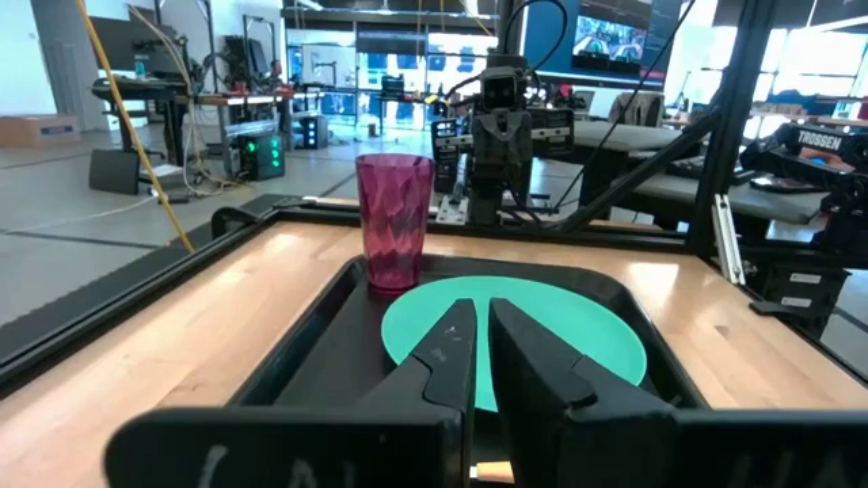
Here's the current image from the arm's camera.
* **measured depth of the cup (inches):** 18
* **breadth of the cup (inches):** 3
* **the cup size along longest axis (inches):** 6
